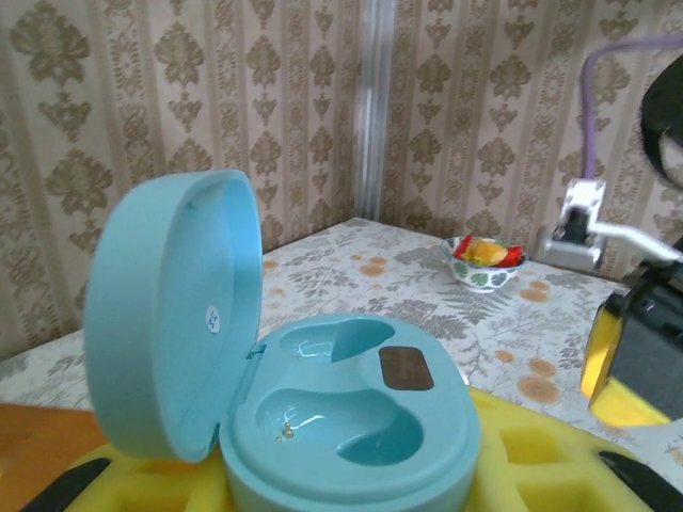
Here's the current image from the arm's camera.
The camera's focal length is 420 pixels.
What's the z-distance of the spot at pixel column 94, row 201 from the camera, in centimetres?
46.4 centimetres.
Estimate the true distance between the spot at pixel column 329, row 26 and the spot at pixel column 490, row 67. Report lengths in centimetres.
28.8 centimetres.
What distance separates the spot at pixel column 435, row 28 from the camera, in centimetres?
74.8 centimetres.
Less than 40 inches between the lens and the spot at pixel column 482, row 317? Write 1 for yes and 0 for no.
1
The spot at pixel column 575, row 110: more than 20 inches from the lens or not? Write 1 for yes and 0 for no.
1
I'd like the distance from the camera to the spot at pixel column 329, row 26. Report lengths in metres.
0.709 metres.
